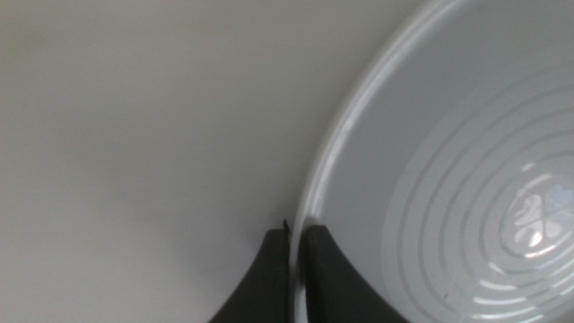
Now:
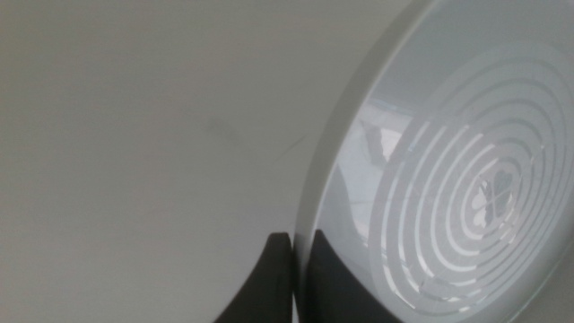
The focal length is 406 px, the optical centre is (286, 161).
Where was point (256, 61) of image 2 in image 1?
out of view
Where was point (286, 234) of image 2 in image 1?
moved
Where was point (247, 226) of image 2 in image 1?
out of view
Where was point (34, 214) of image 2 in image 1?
out of view
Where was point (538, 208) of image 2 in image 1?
out of view
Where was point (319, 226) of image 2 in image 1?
moved
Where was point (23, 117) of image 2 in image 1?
out of view
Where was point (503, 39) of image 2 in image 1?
out of view
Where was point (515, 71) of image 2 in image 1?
out of view
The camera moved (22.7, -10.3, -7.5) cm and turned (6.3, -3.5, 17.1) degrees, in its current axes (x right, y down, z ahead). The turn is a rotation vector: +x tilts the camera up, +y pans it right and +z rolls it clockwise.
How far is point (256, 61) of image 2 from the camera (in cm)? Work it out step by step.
In image 1: out of view, so can't triangulate
Estimated depth ≈ 19.3 cm
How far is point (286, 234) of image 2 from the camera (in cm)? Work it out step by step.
In image 1: it moved, so can't triangulate
Estimated depth ≈ 11.5 cm
